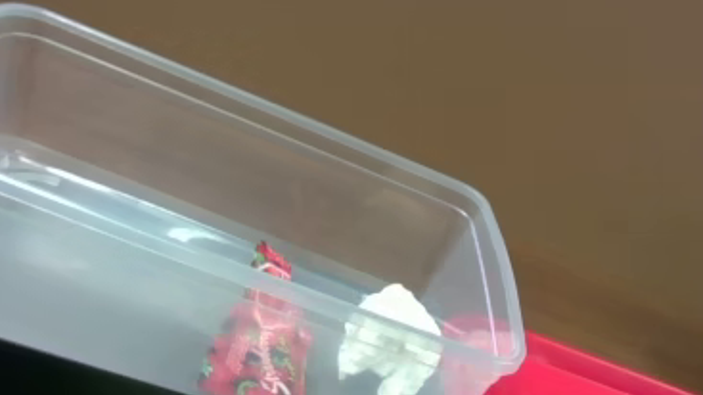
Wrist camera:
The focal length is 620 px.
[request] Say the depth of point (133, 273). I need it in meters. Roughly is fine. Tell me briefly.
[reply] The z-distance from the camera to point (133, 273) is 0.25 meters.
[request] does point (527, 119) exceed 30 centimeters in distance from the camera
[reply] Yes
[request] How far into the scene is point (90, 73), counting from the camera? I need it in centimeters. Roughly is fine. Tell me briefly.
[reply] From where the picture was taken, point (90, 73) is about 40 centimeters away.
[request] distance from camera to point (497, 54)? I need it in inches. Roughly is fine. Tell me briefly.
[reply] The z-distance from the camera to point (497, 54) is 22 inches.
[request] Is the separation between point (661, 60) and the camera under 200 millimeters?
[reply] No
